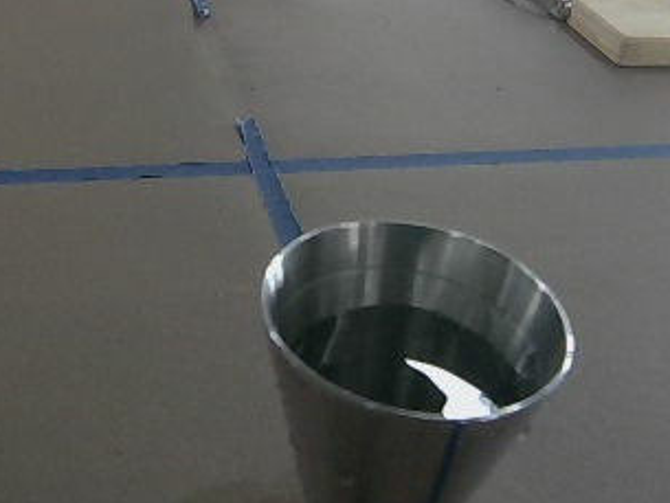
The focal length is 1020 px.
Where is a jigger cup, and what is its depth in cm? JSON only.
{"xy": [422, 343], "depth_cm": 17.3}
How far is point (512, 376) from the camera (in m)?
0.164
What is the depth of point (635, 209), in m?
0.413
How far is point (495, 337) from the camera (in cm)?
16.7
